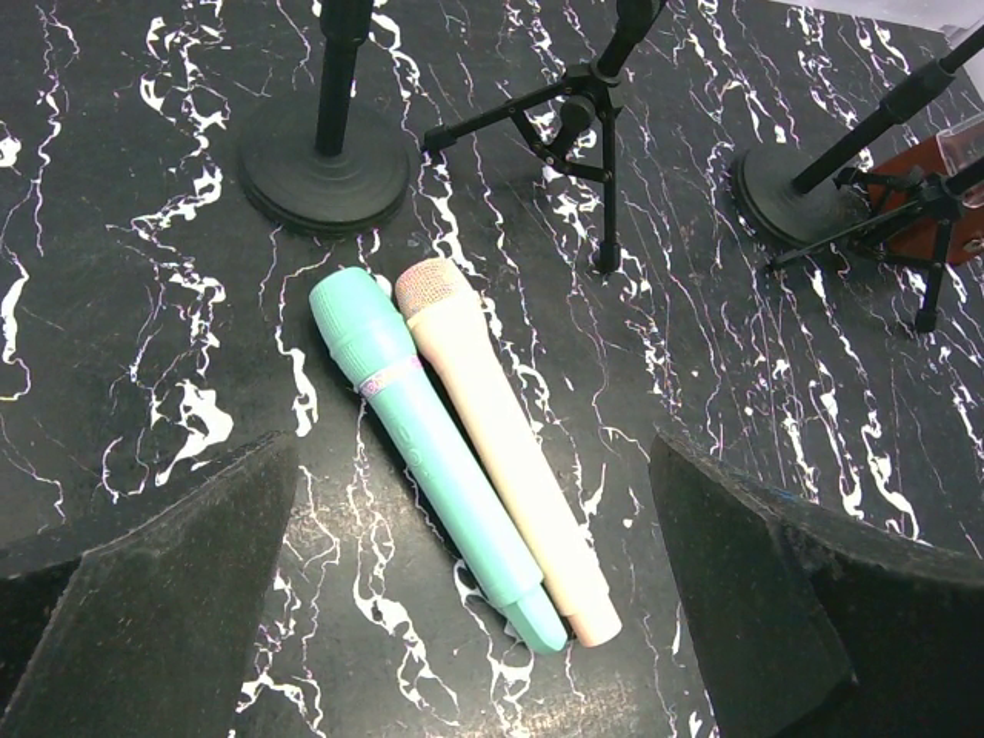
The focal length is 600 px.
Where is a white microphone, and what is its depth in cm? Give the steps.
Location: (438, 303)
Opposite edges: (421, 263), (596, 645)
Apparent span = √((596 − 421)² + (645 − 263)²) = 420 px
Physical span ≈ 23.1 cm
Depth = focal length × physical span / apparent span = 600 × 23.1 / 420 = 33.0 cm
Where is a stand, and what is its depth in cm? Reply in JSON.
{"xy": [589, 85], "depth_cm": 37.1}
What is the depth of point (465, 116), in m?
0.454
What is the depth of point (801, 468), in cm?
43.2
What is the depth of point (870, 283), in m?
0.528
